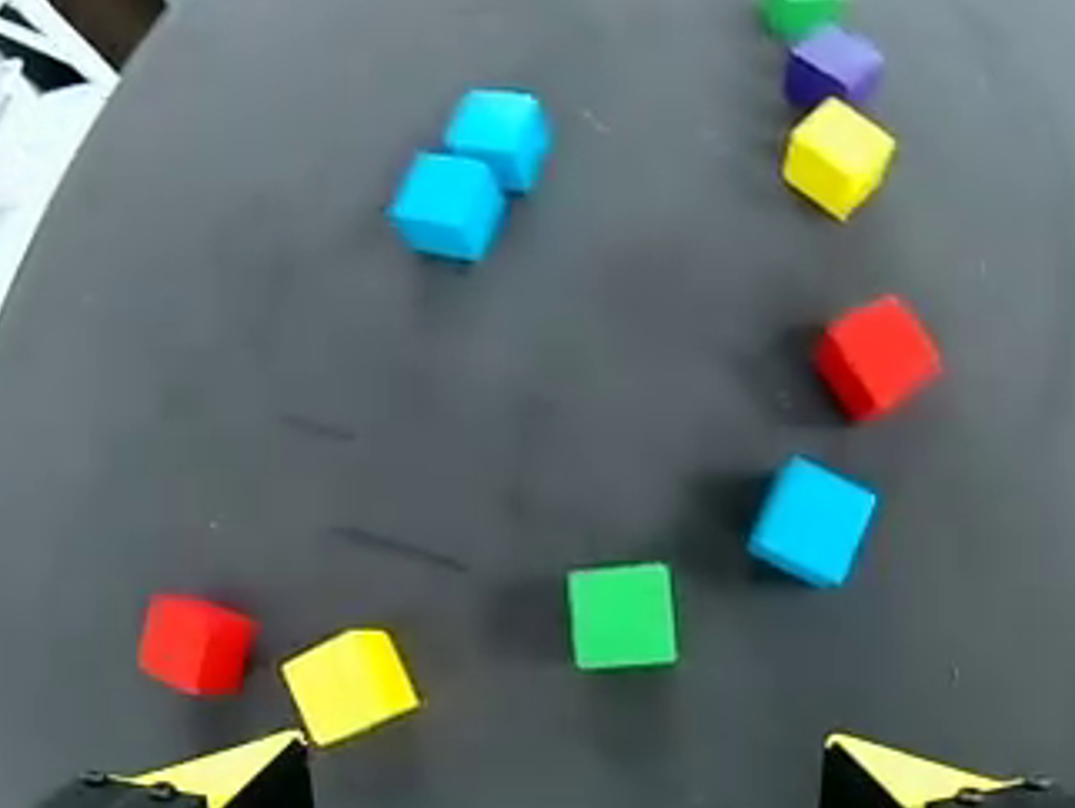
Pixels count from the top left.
Question: Suppose the blue cube at pixel (816, 515) gets bumped rightward in the photo. Does that move it toward the centre?
Answer: no

Question: In the camera image, the blue cube at pixel (816, 515) is absent from which side of the green cube at pixel (622, 622): left or right?
Answer: left

Question: Would a gripper entering from the right border of the photo reach the red cube at pixel (876, 358) sooner than one entering from the left border?
Answer: yes

Question: After the green cube at pixel (622, 622) and the yellow cube at pixel (839, 155) trade places, the green cube at pixel (622, 622) ends up on which side of where it started in the image, right or left?
Answer: right

